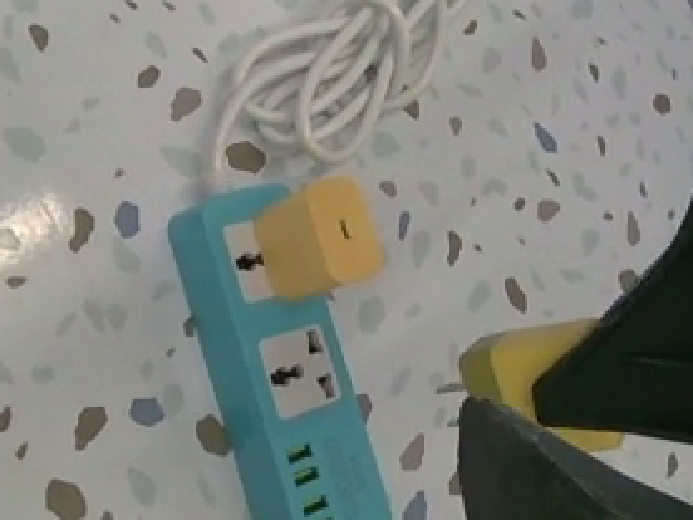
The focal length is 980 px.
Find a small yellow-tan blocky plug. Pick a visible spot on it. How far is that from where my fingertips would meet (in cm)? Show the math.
Where the fingertips would meet: pixel (170, 416), depth ≈ 14.8 cm
Small yellow-tan blocky plug: pixel (317, 234), depth ≈ 38.0 cm
Forward = object depth - fingertip depth = 38.0 - 14.8 = 23.2 cm
Right of the fingertips ≈ 4.4 cm
Down from the fingertips ≈ -3.2 cm
Distance = √(forward² + right² + down²) = √(23.2² + 4.4² + (-3.2)²) = 23.8 cm
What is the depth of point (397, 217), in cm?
49.9
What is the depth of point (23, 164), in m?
0.402
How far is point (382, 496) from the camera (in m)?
0.416
